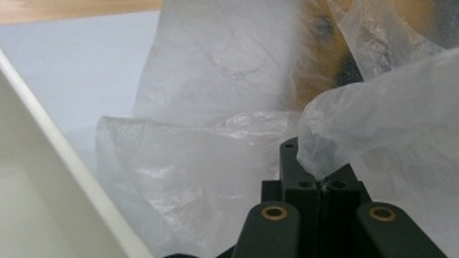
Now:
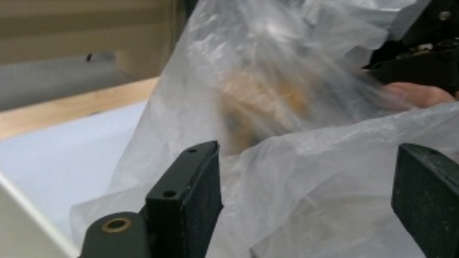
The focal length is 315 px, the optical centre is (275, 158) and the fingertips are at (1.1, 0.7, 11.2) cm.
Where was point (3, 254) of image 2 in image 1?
[9, 157]
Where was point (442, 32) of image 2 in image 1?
out of view
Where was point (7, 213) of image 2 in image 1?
[8, 109]
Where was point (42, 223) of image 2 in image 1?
[51, 133]
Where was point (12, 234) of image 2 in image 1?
[17, 136]
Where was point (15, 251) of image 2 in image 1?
[21, 155]
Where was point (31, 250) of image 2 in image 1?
[39, 157]
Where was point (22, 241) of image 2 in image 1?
[27, 148]
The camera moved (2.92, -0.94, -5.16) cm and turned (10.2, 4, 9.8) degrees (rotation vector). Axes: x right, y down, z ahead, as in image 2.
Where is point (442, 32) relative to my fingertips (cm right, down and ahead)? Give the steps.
Same point in image 1: out of view, so can't triangulate
Estimated depth ≈ 20.7 cm
Right of the camera ≈ 11.1 cm
Down from the camera ≈ -8.4 cm
From the fingertips = (right, down, depth) - fingertips = (11.1, -8.4, 20.7) - (1.1, 0.7, 11.2) = (10.0, -9.1, 9.5) cm
If I closed now, would that point be between the fingertips? no
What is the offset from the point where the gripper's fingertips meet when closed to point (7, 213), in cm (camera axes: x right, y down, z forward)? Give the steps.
Same point in image 1: (8, 109)
Lens distortion: small
Corrected for the turn = (8, 109) rotated by (-10.2, -4, -9.8) degrees = (-32, 215)
Shift in x = -32 - 7 = -39 px
Pixels from centre = -32 - 275 = -307 px
Depth = (focal length * move right - pixels from centre * move ahead) / shift = (315 * 2.92 - (-307) * (-5.16)) / (-39) = (919.8 - 1584.12) / (-39) = -664.32 / (-39) = 17.0 cm
Right of the camera = (x - centre x) * depth / focal length = (7 - 275) * 17.0 / 315 = -14.5 cm
Down from the camera = (y - centre y) * depth / focal length = (213 - 158) * 17.0 / 315 = 3.0 cm
From the fingertips = (right, down, depth) - fingertips = (-14.5, 3.0, 17.0) - (1.1, 0.7, 11.2) = (-15.6, 2.3, 5.8) cm
If I closed now, would that point be between the fingertips? no
